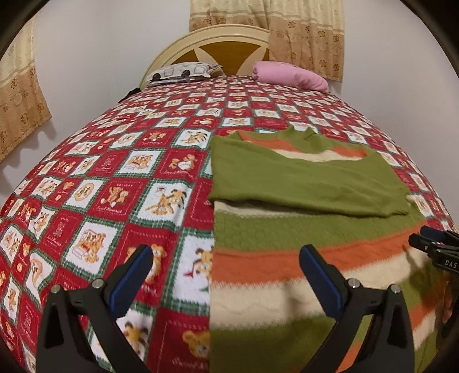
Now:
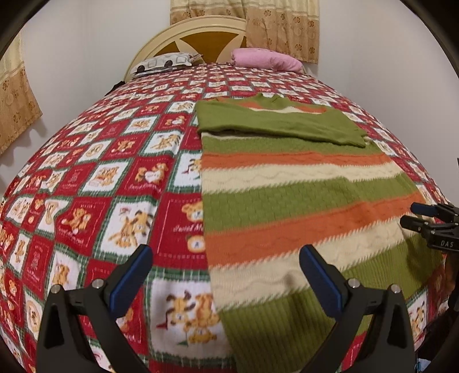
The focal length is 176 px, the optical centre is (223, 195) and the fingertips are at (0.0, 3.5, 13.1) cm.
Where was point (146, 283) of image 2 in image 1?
out of view
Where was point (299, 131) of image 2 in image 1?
[345, 204]
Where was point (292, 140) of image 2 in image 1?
[336, 217]
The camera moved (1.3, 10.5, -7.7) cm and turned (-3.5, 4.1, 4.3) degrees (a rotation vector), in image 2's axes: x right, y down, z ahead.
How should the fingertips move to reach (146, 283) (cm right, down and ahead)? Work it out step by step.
Same point in image 1: out of view, so can't triangulate
Depth by eye ≈ 13.8 cm
Right of the camera ≈ -7.3 cm
Down from the camera ≈ 8.3 cm
Offset = (right, down, depth) - fingertips = (-7.3, 8.3, 13.8) - (0.0, 3.5, 13.1) = (-7.3, 4.8, 0.7) cm
Between the fingers? no
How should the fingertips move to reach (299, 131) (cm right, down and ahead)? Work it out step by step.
Same point in image 1: (345, 204)
Lens distortion: too large to triangulate
Depth by eye ≈ 28.8 cm
Right of the camera ≈ 14.0 cm
Down from the camera ≈ -11.8 cm
Offset = (right, down, depth) - fingertips = (14.0, -11.8, 28.8) - (0.0, 3.5, 13.1) = (14.0, -15.3, 15.7) cm
Between the fingers? no
